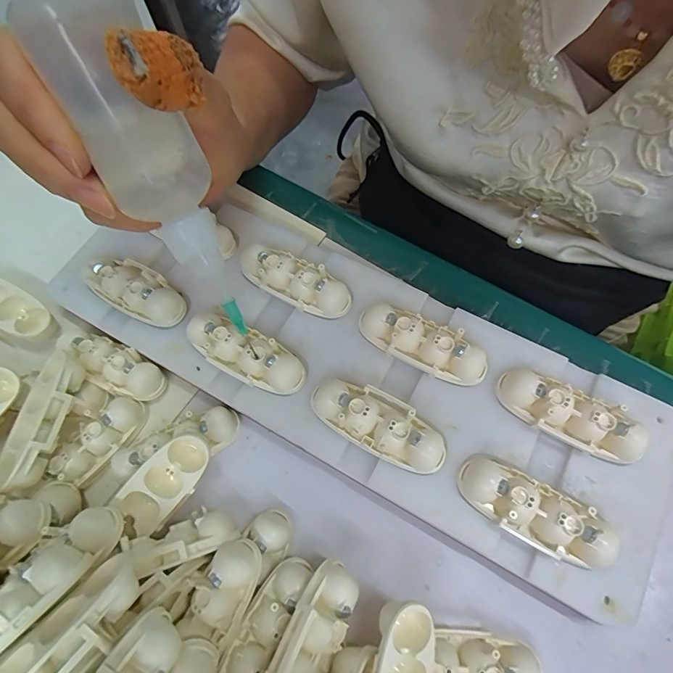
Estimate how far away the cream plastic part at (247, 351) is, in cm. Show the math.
Endpoints: (188, 324), (303, 384)
True size ≈ 6.3 cm
Size in pixels = √((303 − 188)² + (384 − 324)²) = 130 px
Focal length ≈ 410 px
Distance = focal length × true size / size in pixels = 410 × 6.3 / 130 = 19.9 cm
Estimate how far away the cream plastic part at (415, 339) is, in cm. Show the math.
Endpoints: (358, 321), (487, 367)
True size ≈ 6.6 cm
Size in pixels = √((487 − 358)² + (367 − 321)²) = 137 px
Distance = focal length × true size / size in pixels = 410 × 6.6 / 137 = 19.8 cm
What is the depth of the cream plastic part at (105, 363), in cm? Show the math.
Endpoints: (58, 339), (163, 392)
True size ≈ 6.2 cm
Size in pixels = √((163 − 58)² + (392 − 339)²) = 118 px
Distance = focal length × true size / size in pixels = 410 × 6.2 / 118 = 21.5 cm
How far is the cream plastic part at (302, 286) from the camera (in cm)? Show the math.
Endpoints: (242, 253), (351, 306)
True size ≈ 6.3 cm
Size in pixels = √((351 − 242)² + (306 − 253)²) = 121 px
Distance = focal length × true size / size in pixels = 410 × 6.3 / 121 = 21.3 cm
